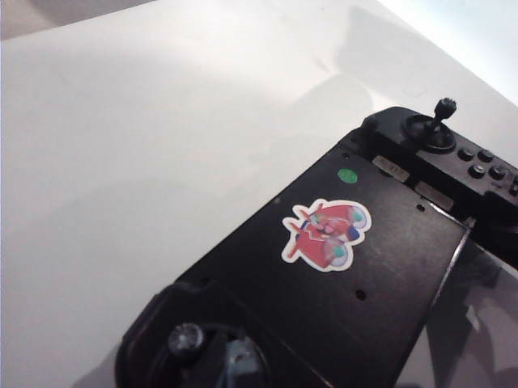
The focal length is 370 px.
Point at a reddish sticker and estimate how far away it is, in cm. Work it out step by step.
Pixel: (326, 228)
Edges: (290, 233), (364, 238)
Size in pixels = √((364 - 290)² + (238 - 233)²) = 74 px
True size ≈ 3.4 cm
Distance = focal length × true size / size in pixels = 370 × 3.4 / 74 = 17.0 cm
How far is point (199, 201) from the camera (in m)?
0.18
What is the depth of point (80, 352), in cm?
13.0
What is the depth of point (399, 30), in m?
0.36
